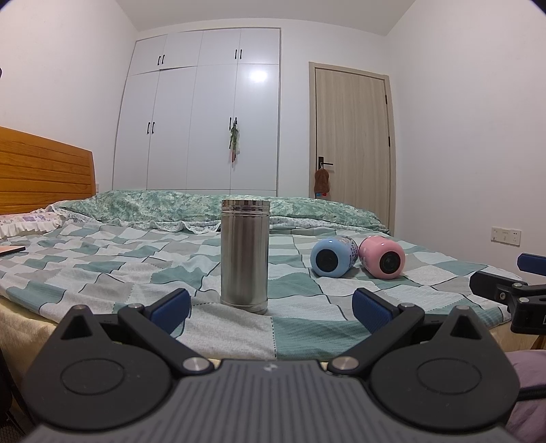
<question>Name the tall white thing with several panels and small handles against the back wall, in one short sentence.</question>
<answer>It is a white wardrobe.</answer>
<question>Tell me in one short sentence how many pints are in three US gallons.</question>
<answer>Three US gallons contain 24 US pints.</answer>
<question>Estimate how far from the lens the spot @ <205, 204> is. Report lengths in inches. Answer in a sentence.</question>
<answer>It's 49.9 in away.</answer>
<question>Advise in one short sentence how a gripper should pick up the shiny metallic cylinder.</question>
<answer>Grip it gently around its sides and keep it upright, since its smooth surface could slip.</answer>
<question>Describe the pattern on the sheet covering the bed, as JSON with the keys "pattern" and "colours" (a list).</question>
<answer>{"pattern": "checked", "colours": ["white", "grey-green"]}</answer>
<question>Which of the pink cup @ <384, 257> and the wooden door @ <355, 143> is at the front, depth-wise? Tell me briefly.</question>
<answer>The pink cup, by the look of it.</answer>
